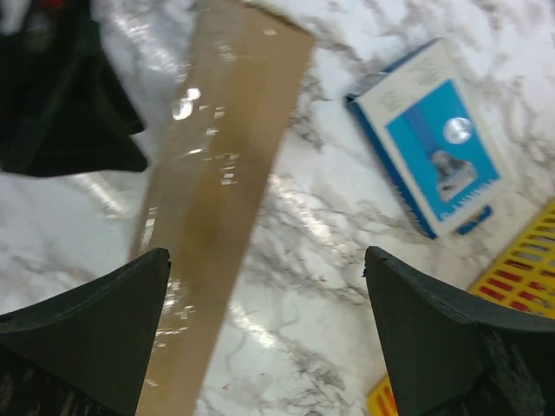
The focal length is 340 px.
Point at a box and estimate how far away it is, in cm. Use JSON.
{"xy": [421, 121], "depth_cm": 36.4}
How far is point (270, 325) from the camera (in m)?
0.407
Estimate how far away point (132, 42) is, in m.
0.326
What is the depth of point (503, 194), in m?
0.432
